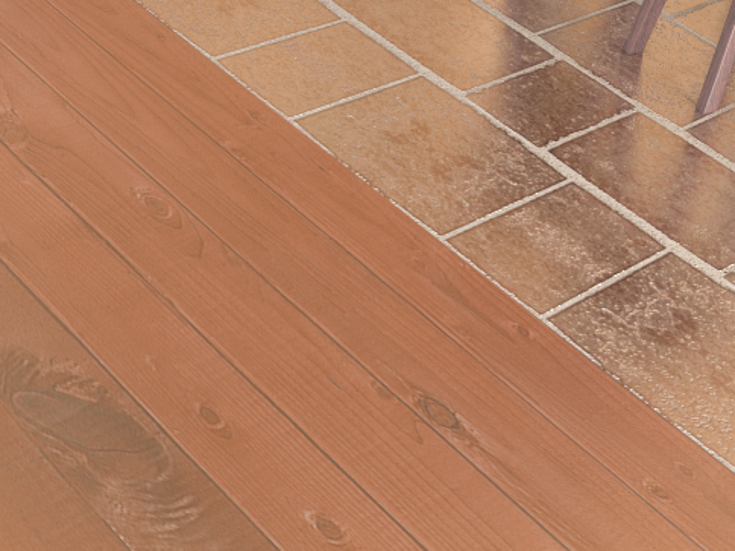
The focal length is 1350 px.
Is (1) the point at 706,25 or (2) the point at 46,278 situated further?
(1) the point at 706,25

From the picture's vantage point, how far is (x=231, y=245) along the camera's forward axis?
9.02 feet

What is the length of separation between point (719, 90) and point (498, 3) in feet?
2.26

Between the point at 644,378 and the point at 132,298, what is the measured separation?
0.99m

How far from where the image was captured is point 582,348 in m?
2.62

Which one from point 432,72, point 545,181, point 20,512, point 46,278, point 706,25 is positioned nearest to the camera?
point 20,512

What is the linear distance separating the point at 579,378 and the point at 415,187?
25.5 inches

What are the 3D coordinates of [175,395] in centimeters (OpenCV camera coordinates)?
(-34, 21, 241)

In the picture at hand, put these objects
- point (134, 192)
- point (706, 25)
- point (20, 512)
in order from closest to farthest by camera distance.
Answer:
point (20, 512)
point (134, 192)
point (706, 25)

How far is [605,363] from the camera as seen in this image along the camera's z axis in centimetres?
259

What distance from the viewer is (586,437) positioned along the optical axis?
243cm

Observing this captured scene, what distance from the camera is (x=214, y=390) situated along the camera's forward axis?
2.43 m

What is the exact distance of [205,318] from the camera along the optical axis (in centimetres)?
257

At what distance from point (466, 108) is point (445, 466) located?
1174 mm

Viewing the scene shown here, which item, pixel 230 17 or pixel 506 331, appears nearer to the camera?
pixel 506 331

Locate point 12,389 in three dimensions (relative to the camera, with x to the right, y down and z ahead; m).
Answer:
(-0.61, 0.20, 2.38)

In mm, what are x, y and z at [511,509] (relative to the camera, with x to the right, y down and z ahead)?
(245, 399, 2282)

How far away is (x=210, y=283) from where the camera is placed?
8.70 feet

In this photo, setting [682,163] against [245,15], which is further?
[245,15]

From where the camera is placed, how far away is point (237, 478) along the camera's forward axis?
228cm

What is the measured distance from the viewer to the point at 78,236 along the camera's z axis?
2.72 meters

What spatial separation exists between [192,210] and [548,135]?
2.96 feet

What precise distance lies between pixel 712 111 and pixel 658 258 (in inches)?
26.6
